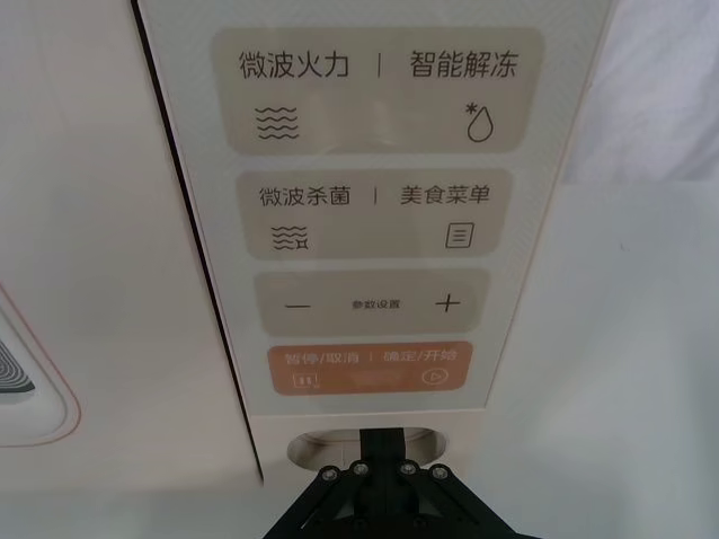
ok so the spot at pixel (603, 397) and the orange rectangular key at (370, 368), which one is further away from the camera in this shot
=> My answer is the spot at pixel (603, 397).
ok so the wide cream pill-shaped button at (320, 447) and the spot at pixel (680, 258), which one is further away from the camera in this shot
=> My answer is the spot at pixel (680, 258).
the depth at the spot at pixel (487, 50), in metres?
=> 0.077 metres from the camera.
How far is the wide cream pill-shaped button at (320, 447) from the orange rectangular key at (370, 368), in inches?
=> Close to 2.4 inches.
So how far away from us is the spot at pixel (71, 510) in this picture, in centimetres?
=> 17.9 centimetres.
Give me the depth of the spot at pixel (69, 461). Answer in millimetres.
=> The camera is 160 millimetres from the spot at pixel (69, 461).
